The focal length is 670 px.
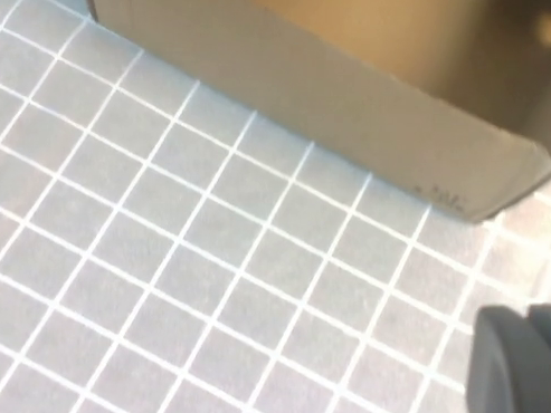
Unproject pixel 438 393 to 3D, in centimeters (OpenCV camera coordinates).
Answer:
(10.8, 12.4, 44.5)

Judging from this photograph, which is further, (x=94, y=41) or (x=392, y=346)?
(x=94, y=41)

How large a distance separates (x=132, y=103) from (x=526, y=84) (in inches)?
11.58

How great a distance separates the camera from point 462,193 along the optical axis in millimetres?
447

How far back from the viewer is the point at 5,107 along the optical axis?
0.478 metres

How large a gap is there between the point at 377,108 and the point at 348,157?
82mm

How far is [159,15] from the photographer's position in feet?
1.456

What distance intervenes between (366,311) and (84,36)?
28.7cm

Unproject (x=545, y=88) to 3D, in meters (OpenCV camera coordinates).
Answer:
(0.199, -0.087, 0.506)

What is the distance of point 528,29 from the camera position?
20.90 inches

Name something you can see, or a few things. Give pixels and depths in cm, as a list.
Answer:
- box (294, 66): 41.3 cm

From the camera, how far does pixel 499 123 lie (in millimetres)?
504

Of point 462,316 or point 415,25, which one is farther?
point 415,25

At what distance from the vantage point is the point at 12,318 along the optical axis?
1.421 ft

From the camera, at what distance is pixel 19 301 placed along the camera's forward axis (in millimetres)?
437

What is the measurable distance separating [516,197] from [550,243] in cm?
9.1

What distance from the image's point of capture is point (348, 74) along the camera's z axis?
0.391m

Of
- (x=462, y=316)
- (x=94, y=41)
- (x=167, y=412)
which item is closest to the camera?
(x=167, y=412)
